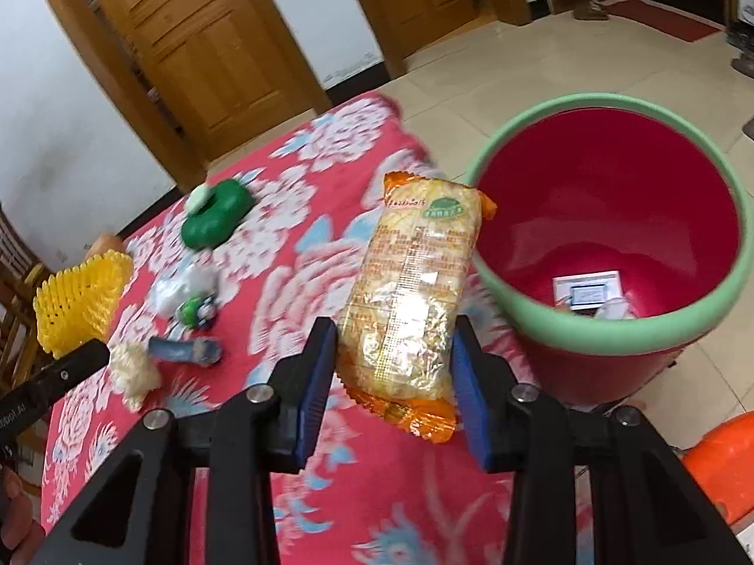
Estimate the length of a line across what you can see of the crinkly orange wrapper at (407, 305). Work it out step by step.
True size ~ 3.8 cm
Edges: (349, 295), (457, 314)
Size in the image = sqrt((457 - 349)**2 + (314 - 295)**2) = 110 px
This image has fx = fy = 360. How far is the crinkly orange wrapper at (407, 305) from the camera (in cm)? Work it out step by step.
Distance from the camera = focal length * true size / size in the image = 360 * 3.8 / 110 = 12.4 cm
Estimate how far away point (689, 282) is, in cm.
26.4
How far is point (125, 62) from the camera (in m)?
1.44
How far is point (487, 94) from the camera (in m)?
1.41
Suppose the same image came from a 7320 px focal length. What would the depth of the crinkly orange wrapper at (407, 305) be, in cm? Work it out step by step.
Distance from the camera = focal length * true size / size in the image = 7320 * 3.8 / 110 = 252.9 cm
